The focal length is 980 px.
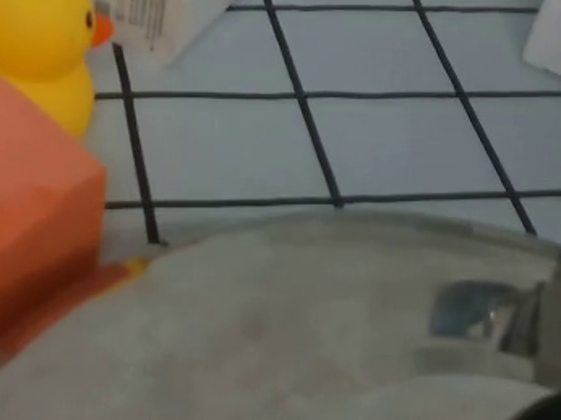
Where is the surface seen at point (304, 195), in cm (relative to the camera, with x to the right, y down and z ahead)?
(0.6, -0.4, 26.9)

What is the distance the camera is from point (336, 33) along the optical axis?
0.33 metres

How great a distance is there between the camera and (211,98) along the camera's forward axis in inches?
11.70

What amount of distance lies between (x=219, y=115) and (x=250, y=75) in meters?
0.03

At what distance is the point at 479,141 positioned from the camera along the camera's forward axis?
30.3 centimetres

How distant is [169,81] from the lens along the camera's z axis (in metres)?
0.30

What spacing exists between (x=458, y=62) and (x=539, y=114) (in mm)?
33

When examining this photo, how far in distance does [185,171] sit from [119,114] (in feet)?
0.10

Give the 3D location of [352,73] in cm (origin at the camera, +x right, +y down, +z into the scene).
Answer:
(2.3, -4.3, 31.8)

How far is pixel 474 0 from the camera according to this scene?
360mm

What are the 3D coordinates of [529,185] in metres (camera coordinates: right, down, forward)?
(0.072, -0.007, 0.292)

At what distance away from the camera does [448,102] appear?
1.035 feet

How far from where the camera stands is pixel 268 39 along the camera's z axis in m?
0.33

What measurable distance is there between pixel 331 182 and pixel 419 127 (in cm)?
4.3

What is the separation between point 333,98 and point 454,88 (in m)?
0.04

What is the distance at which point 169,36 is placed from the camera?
11.70 inches

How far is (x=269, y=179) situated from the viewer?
0.27 metres
